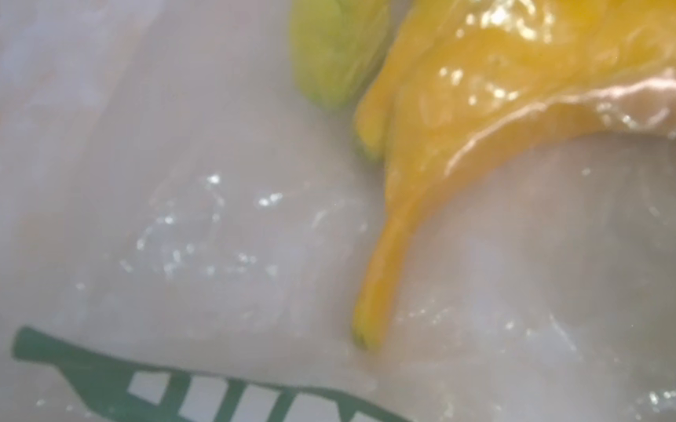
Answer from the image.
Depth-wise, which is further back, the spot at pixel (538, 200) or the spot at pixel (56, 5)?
spot at pixel (56, 5)
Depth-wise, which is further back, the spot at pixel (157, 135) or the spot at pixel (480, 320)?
spot at pixel (157, 135)
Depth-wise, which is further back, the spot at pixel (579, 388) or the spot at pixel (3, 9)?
spot at pixel (3, 9)
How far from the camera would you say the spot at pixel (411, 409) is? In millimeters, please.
103
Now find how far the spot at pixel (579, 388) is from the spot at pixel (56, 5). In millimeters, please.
169
